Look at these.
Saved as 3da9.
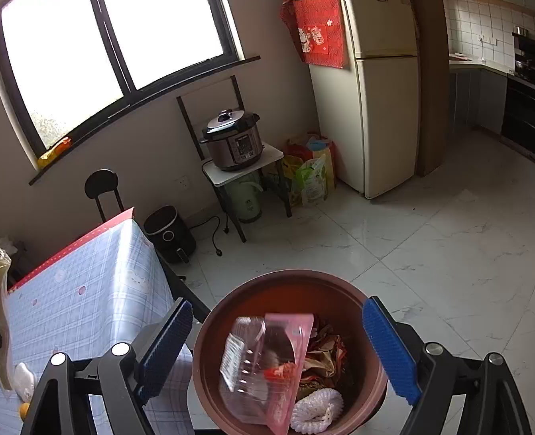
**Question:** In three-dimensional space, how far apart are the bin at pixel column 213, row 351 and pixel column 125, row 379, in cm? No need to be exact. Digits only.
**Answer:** 30

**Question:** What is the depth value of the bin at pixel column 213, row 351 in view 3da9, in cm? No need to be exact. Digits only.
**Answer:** 32

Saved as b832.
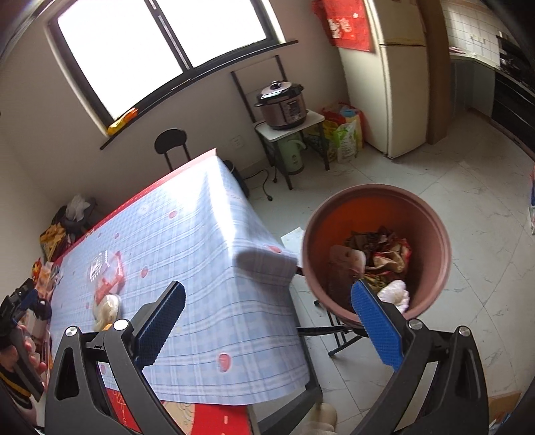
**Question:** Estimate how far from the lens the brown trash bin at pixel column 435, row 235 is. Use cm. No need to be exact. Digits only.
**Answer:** 27

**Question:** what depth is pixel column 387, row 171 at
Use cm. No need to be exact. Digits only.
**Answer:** 126

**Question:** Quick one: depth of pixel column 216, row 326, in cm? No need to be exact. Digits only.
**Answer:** 24

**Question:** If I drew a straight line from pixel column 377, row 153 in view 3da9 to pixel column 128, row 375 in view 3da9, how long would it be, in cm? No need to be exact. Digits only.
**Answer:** 143

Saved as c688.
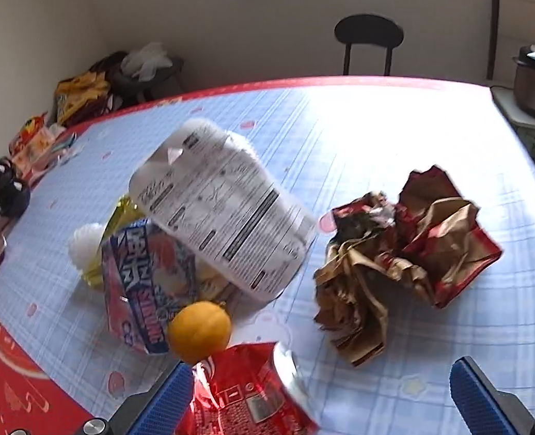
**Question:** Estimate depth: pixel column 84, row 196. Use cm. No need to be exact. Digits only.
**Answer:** 56

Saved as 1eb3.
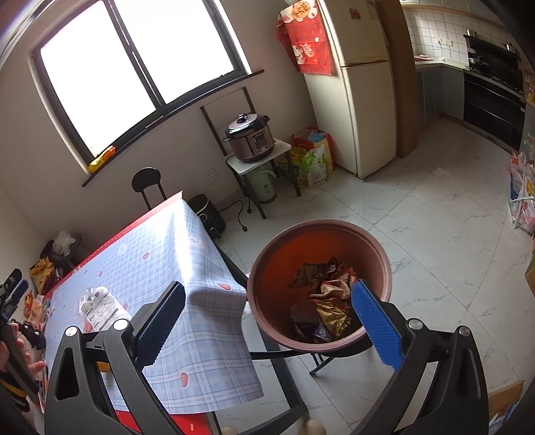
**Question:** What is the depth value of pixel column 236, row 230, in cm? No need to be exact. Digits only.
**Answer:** 155

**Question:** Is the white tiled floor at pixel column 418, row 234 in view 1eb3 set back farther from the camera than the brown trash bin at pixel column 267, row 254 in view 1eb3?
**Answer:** yes

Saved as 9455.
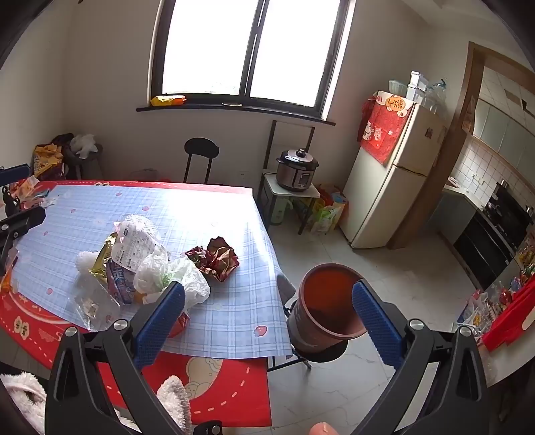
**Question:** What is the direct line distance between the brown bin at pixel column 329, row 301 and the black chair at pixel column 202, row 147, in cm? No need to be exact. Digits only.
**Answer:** 110

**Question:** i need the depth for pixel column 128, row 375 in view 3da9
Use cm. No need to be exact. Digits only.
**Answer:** 6

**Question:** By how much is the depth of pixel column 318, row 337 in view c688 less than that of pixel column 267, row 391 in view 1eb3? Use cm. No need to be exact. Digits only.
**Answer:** 49

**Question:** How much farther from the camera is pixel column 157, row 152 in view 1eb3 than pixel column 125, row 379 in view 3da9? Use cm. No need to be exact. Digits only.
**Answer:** 121

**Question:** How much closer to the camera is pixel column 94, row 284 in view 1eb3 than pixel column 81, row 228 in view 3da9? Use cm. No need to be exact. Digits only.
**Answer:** 75

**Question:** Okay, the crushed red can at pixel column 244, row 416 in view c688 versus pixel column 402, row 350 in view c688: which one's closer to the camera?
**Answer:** crushed red can at pixel column 244, row 416 in view c688

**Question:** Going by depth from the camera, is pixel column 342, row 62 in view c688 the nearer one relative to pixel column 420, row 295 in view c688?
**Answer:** no

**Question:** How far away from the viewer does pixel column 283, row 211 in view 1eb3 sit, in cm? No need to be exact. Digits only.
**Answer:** 153

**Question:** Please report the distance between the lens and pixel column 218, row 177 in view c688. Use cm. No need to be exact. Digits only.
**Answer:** 30

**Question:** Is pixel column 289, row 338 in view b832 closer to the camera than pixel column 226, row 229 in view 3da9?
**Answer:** yes

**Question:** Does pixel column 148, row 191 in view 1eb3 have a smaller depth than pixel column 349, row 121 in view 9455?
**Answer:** yes

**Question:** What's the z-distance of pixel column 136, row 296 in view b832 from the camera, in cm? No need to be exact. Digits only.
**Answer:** 36

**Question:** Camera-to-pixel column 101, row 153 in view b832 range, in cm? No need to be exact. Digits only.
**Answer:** 108

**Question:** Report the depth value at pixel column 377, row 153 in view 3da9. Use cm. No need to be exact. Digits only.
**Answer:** 125

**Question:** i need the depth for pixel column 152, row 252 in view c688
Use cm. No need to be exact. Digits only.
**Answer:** 28

